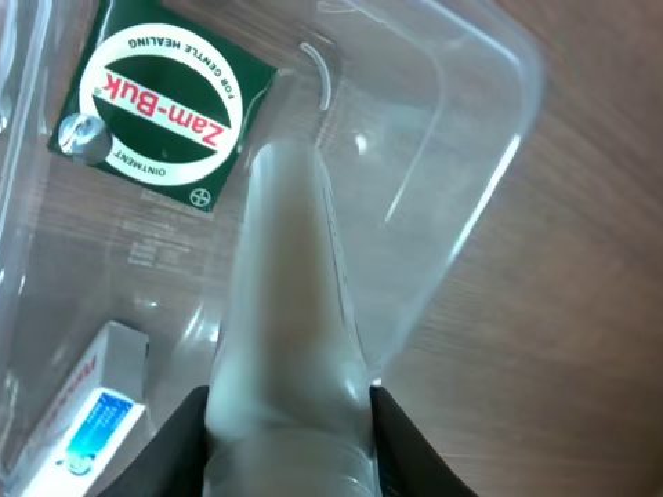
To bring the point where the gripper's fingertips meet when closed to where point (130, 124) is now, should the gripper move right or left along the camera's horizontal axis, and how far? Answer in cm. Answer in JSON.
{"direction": "left", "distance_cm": 6.2}

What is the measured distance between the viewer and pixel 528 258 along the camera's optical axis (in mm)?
326

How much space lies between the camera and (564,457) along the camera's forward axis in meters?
0.512

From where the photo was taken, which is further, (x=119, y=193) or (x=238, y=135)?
(x=119, y=193)

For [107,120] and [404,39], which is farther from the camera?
[404,39]

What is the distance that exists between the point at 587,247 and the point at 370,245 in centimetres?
18.7

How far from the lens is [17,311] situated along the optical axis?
0.197 meters

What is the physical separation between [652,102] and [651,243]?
0.421ft

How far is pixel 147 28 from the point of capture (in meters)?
0.143

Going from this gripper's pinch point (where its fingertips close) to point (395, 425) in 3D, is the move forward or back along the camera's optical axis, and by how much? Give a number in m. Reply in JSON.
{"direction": "back", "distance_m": 0.020}

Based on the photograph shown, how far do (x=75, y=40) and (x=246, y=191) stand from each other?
9.3 cm

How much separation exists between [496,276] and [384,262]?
0.316 feet

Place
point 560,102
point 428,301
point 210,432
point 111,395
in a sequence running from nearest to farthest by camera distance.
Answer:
point 210,432
point 111,395
point 560,102
point 428,301

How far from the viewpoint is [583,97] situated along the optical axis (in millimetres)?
277

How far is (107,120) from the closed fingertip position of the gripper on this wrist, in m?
0.119

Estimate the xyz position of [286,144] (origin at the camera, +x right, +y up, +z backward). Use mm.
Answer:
(-21, 49, -210)

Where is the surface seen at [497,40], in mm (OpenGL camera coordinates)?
(84, 106, -236)

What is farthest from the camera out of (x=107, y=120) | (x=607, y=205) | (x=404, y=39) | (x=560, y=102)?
(x=607, y=205)

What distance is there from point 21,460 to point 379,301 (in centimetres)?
21.6

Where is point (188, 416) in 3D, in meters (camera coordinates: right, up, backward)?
(-0.025, -0.029, -0.075)

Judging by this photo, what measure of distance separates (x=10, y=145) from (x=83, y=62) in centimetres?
5.6

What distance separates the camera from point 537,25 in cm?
24.1

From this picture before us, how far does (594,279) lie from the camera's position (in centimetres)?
37.1

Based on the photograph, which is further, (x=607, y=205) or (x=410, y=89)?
(x=607, y=205)

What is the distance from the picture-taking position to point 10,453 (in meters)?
0.231

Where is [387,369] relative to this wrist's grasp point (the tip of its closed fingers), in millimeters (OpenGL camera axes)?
(48, -52, -227)

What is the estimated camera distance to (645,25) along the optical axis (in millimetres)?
270
